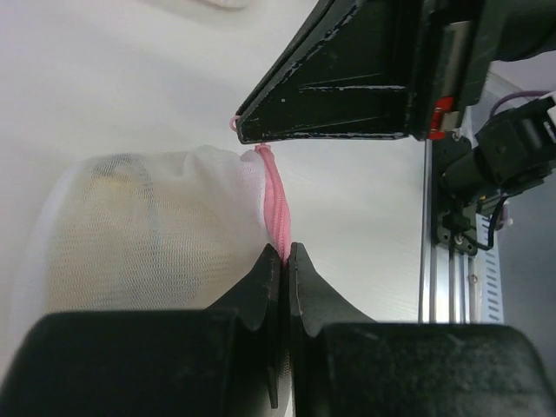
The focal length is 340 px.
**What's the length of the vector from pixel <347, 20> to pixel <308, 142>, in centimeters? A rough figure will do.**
28 centimeters

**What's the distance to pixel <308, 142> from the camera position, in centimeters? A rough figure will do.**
41 centimeters

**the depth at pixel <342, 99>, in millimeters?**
159 millimeters

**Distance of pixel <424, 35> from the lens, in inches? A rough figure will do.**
5 inches

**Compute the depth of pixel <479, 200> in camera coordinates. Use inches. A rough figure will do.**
19 inches

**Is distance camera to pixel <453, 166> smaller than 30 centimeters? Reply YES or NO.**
NO

